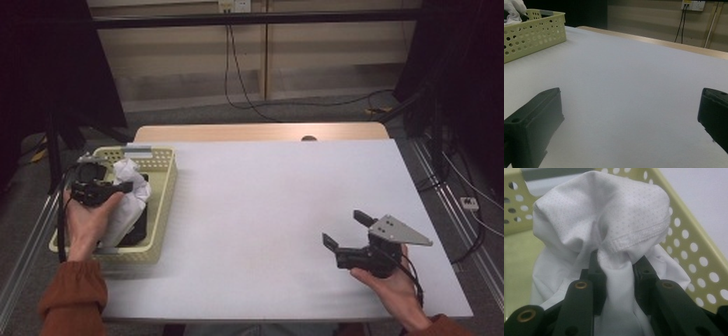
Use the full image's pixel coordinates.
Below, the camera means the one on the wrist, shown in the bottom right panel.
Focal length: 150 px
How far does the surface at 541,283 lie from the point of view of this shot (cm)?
13.3
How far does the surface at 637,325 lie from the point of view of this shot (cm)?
8.0
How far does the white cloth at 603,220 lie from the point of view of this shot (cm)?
8.9
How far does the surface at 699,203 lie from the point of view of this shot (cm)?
28.0
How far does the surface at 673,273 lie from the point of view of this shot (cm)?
13.2
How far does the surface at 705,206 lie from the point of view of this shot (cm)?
27.9
